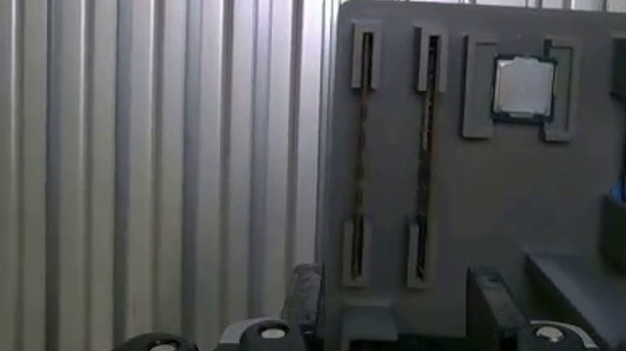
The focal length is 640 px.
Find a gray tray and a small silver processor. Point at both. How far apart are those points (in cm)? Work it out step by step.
Gray tray: at (528, 224), depth ≈ 37.3 cm
Small silver processor: at (524, 86), depth ≈ 35.6 cm
Offset in the image plane ≈ 8.1 cm
Depth offset = 37.3 − 35.6 = 1.7 cm
Total distance = √(offset in the image plane² + depth offset²) = √(8.1² + 1.7²) = 8.3 cm
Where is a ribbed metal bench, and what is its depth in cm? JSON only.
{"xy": [123, 96], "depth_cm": 36.9}
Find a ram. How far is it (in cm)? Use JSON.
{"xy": [426, 151], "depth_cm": 36.4}
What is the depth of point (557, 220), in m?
0.373
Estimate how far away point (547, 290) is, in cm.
34.1
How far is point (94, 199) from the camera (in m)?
0.371
